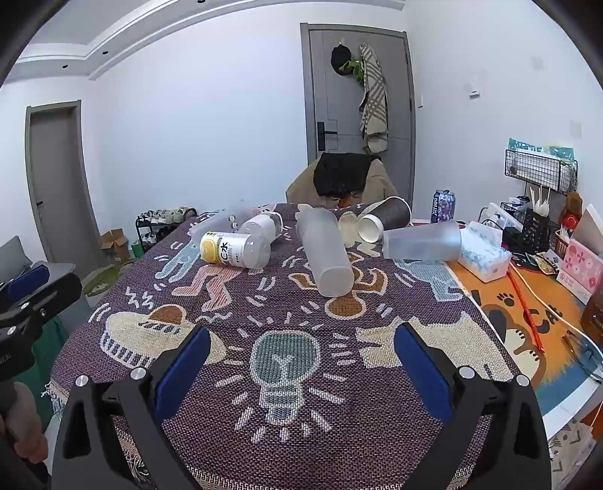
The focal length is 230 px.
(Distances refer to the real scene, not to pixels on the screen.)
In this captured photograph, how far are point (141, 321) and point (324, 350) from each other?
0.919 ft

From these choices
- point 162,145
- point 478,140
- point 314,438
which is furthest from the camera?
point 162,145

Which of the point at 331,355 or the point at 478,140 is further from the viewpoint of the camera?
the point at 478,140

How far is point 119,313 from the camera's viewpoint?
0.951 ft

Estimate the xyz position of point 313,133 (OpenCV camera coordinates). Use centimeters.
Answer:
(9.8, -88.3, 168.2)

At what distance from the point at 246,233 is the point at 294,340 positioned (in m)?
0.269

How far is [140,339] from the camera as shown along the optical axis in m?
0.250

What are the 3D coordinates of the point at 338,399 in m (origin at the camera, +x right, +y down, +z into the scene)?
(0.036, 0.149, 0.186)

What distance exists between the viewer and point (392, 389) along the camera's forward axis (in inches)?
7.35

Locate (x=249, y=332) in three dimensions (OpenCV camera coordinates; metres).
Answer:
(-0.067, 0.111, 0.278)

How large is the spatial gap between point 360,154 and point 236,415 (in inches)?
44.89

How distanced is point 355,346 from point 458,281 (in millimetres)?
244

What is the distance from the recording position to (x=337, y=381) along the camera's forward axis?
20.6cm

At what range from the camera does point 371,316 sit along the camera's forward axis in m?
0.292

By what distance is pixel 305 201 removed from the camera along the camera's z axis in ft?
3.914

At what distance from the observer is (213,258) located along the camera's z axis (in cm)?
42.1

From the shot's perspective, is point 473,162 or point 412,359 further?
point 473,162

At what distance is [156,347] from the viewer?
0.241 metres

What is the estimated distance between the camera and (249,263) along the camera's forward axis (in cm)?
40.4

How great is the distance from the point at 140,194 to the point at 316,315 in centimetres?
239.7

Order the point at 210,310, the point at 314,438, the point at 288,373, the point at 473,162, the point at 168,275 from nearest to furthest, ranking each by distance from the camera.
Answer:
the point at 314,438
the point at 288,373
the point at 210,310
the point at 168,275
the point at 473,162

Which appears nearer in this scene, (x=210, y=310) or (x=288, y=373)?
(x=288, y=373)

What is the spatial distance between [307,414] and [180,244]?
0.510m
